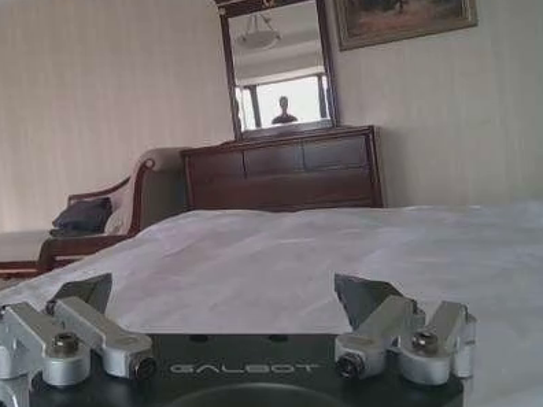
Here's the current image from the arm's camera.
Question: what depth is pixel (494, 18) at
I need it in m. Just the number.
Answer: 3.26

Question: Give the 3D distance separating pixel (100, 136) and pixel (28, 155). I need it in m. Just the number.
Answer: 0.72

Question: Camera-to-pixel (28, 155) range (m)? Just the number.
Answer: 4.19

Question: How far off is pixel (100, 136) from whoever took this picture (m)? Just the number.
Answer: 3.99

Question: What's the camera's distance to pixel (329, 26) (m)? Just the number.
Answer: 3.47

